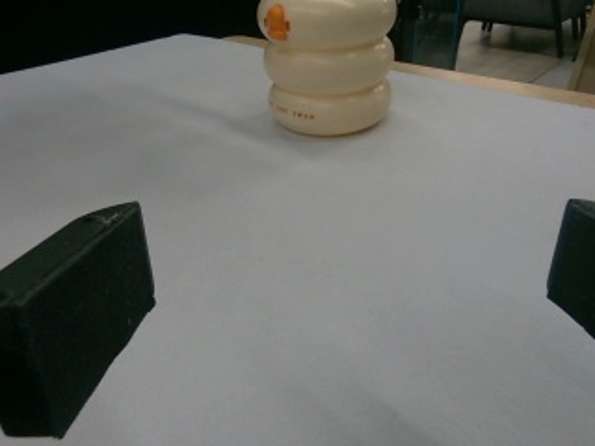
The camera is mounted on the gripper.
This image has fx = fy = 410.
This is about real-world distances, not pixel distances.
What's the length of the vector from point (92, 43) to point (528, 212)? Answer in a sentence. It comes to 752 millimetres.
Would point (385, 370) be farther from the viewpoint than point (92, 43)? no
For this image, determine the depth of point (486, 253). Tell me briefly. Depth: 196 millimetres.
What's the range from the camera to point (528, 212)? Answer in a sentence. I'd estimate 220 millimetres.
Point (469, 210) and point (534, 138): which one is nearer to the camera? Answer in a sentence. Pretty sure it's point (469, 210).
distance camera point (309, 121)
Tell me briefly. Roughly 309 millimetres.
